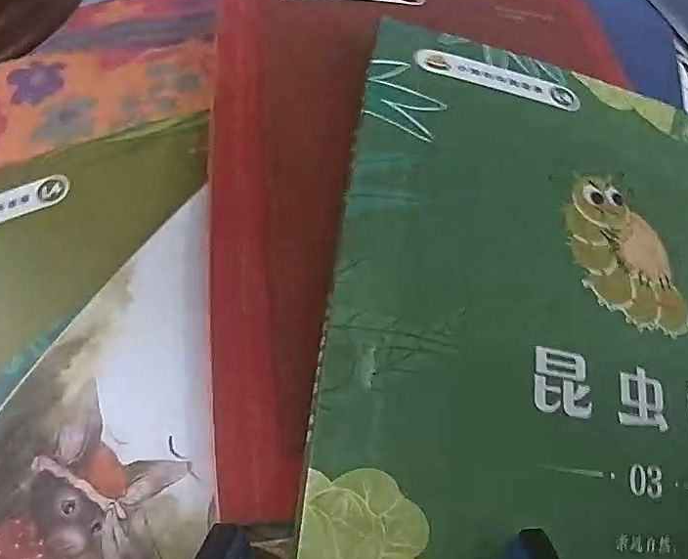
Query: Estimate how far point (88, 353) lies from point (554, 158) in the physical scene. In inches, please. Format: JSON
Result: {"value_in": 6}
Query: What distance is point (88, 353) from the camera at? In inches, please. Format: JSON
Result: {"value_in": 5}
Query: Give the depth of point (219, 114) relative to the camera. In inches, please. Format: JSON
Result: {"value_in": 7}
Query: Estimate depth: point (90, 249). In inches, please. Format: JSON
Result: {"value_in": 6}
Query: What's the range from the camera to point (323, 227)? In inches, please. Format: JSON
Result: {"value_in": 6}
